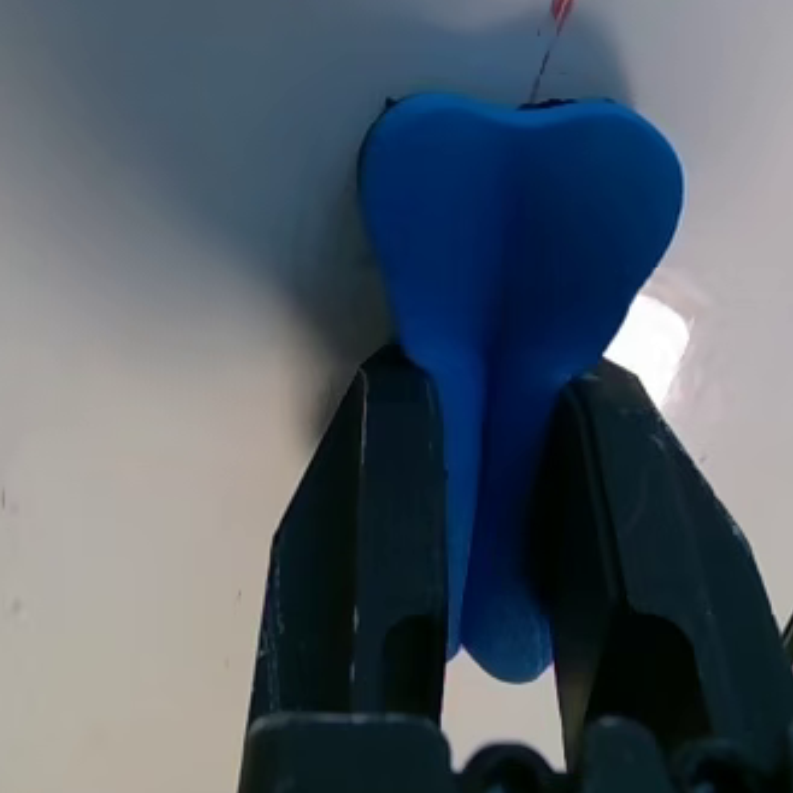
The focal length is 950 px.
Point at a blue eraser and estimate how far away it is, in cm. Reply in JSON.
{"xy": [521, 244], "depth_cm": 10.3}
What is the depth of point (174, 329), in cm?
12.3
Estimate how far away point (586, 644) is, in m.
0.088
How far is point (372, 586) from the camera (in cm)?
7.8
